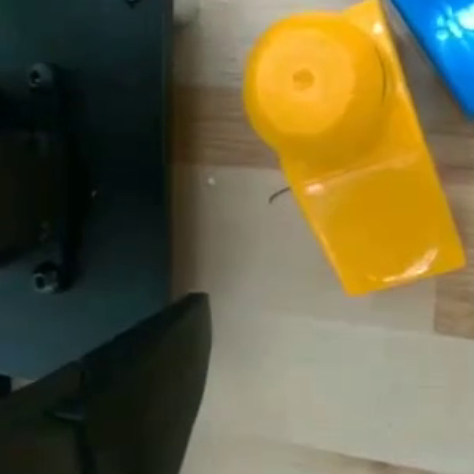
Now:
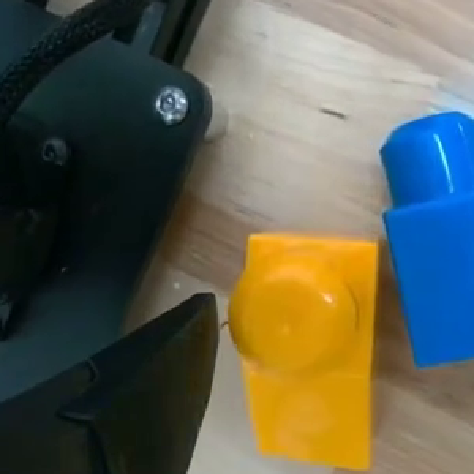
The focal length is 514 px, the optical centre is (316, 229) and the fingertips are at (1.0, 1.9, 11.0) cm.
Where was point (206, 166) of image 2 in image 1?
[192, 52]
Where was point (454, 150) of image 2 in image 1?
out of view
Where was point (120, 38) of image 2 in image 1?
out of view
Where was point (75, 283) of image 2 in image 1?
[110, 209]
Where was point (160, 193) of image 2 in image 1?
[151, 80]
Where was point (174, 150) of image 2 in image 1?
[149, 28]
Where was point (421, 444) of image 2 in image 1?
out of view
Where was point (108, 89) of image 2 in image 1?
out of view
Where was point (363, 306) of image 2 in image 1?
[389, 67]
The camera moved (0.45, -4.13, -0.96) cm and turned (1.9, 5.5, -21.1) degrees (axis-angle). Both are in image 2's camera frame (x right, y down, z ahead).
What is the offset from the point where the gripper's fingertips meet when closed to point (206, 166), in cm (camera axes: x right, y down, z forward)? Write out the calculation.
In image 1: (192, 52)
Lens distortion: small
Without the rotation = (192, 52) rotated by (-1.9, -5.5, 21.1) degrees = (212, 25)
Disparity in y = 25 - 166 = -141 px
Pixels from centre = 25 - 229 = -204 px
Depth = (focal length * move down - pixels from centre * move ahead) / disparity = (514 * (-4.13) - (-204) * (-0.96)) / (-141) = (-2122.82 - 195.84) / (-141) = -2318.66 / (-141) = 16.4 cm
Right of the camera = (x - centre x) * depth / focal length = (206 - 316) * 16.4 / 514 = -3.5 cm
Down from the camera = (y - centre y) * depth / focal length = (166 - 229) * 16.4 / 514 = -2.0 cm
From the fingertips = (right, down, depth) - fingertips = (-3.5, -2.0, 16.4) - (1.0, 1.9, 11.0) = (-4.5, -3.9, 5.4) cm
Would closing now pinch that exact spot? no
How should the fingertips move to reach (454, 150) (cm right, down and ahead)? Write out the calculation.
In image 1: out of view, so can't triangulate
Depth ≈ 12.0 cm
Right of the camera = (x - centre x) * depth / focal length = (454 - 316) * 12.0 / 514 = 3.2 cm
Down from the camera = (y - centre y) * depth / focal length = (150 - 229) * 12.0 / 514 = -1.8 cm
From the fingertips = (right, down, depth) - fingertips = (3.2, -1.8, 12.0) - (1.0, 1.9, 11.0) = (2.2, -3.7, 1.0) cm
Would closing now pinch that exact spot? no
